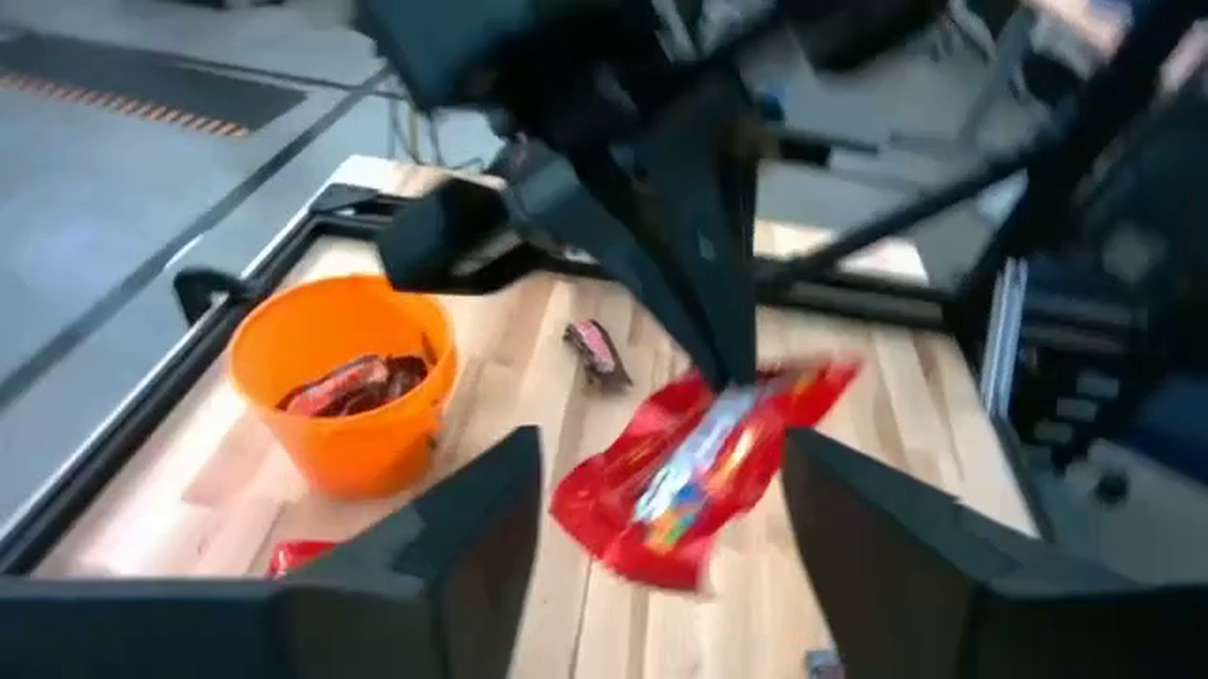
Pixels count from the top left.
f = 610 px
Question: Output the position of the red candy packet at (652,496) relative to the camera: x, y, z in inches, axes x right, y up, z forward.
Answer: (0.5, -1.7, 6.7)

